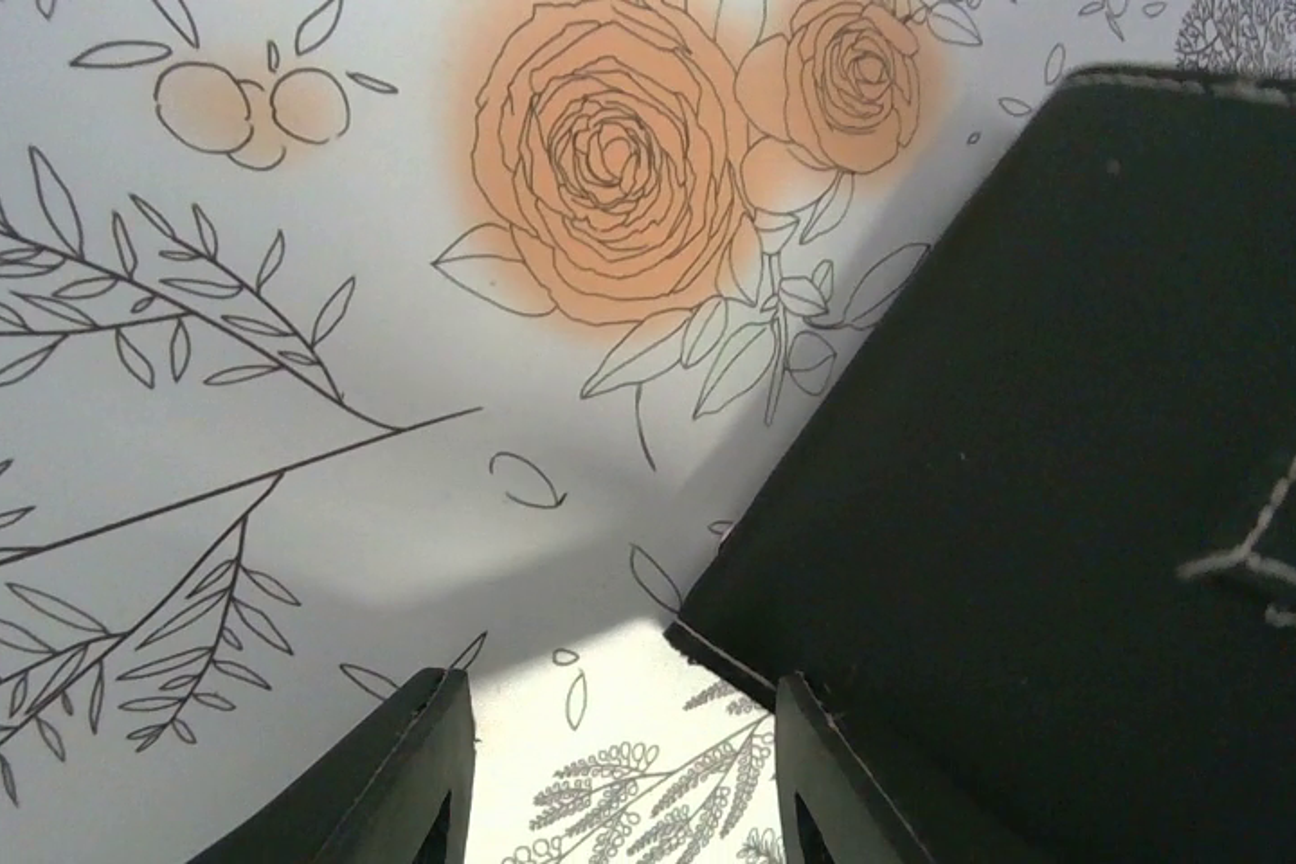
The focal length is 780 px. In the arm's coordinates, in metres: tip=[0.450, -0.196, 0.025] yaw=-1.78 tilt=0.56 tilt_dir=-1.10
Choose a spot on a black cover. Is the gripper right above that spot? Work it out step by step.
Black cover: at (994, 558)
Where the gripper would land: (586, 673)
Offset right in the image ≈ 0.043 m
Offset up in the image ≈ 0.017 m
Image right, in the arm's axes = (cos(yaw), sin(yaw)) = (cos(-1.78), sin(-1.78)) = (-0.208, -0.978)
Image up, in the arm's axes = (-sin(yaw), cos(yaw)) = (0.978, -0.208)
Move = offset right * image right + offset up * image up = 0.043 * (-0.208, -0.978) + 0.017 * (0.978, -0.208) = (0.008, -0.046) m
Goal = tip + move = (0.450, -0.196) + (0.008, -0.046) = (0.458, -0.242) m
Length of the move = sqrt(0.008^2 + (-0.046)^2) = 0.047 m
Lined up (within 0.02 m)? 0.047 >= 0.02, so no
